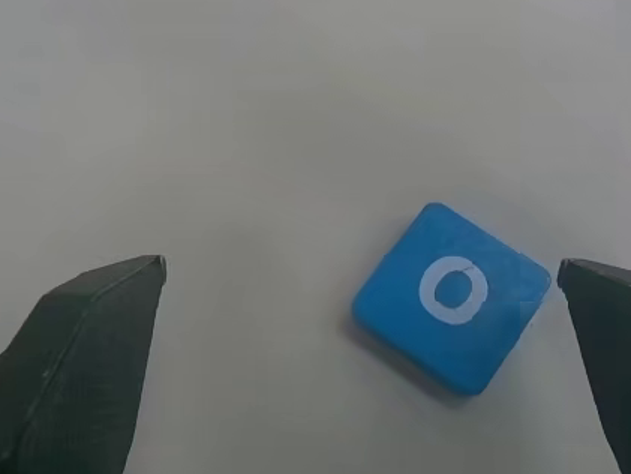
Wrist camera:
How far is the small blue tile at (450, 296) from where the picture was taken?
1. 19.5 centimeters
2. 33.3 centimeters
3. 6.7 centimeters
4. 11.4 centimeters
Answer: 4
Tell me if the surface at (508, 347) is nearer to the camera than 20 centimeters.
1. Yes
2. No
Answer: 1
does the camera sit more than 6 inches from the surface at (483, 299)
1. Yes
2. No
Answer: 2
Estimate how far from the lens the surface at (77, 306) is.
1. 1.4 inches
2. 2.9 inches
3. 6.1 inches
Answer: 2
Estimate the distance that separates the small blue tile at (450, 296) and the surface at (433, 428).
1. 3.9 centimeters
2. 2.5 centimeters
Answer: 2
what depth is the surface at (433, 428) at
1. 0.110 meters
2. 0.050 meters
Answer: 1
